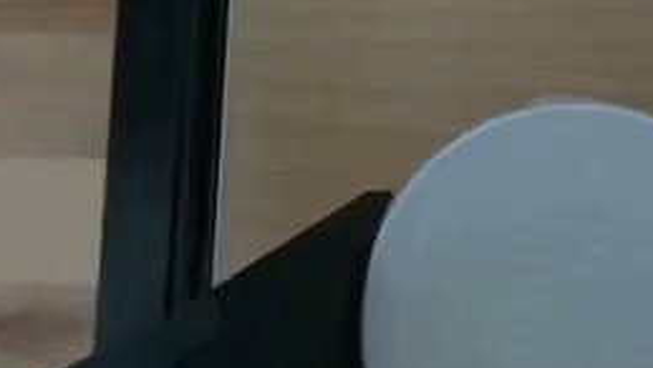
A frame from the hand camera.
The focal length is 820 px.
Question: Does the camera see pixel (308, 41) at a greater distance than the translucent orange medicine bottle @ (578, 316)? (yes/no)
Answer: Yes

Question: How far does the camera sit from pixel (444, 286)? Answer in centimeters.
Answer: 9.1 cm

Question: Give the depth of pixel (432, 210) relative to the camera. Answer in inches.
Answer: 3.6 in

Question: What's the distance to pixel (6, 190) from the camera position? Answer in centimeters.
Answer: 33.7 cm

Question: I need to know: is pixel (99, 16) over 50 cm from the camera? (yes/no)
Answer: No

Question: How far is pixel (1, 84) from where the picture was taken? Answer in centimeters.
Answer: 33.6 cm

